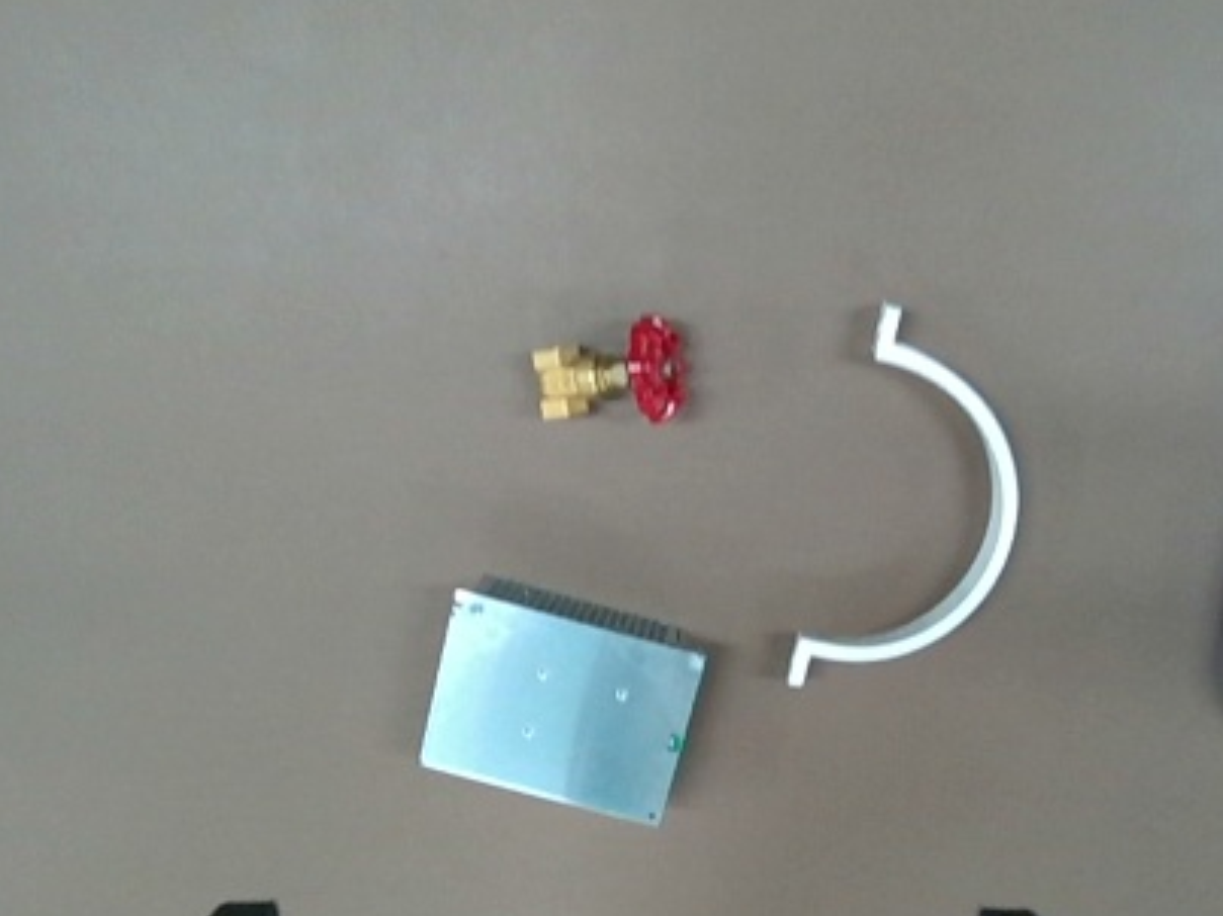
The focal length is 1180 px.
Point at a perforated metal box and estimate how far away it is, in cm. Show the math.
Pixel: (565, 696)
Endpoints: (442, 667), (686, 730)
Apparent span = sqrt((686 - 442)**2 + (730 - 667)**2) = 252 px
Real span ~ 12.8 cm
Distance = focal length * real span / apparent span = 1180 * 12.8 / 252 = 59.9 cm
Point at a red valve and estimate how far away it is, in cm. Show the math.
Pixel: (653, 362)
Endpoints: (646, 314), (666, 421)
Apparent span = sqrt((666 - 646)**2 + (421 - 314)**2) = 109 px
Real span ~ 5.2 cm
Distance = focal length * real span / apparent span = 1180 * 5.2 / 109 = 56.3 cm
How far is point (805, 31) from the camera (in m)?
0.56
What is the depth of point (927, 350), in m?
0.59
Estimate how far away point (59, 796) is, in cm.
66.3
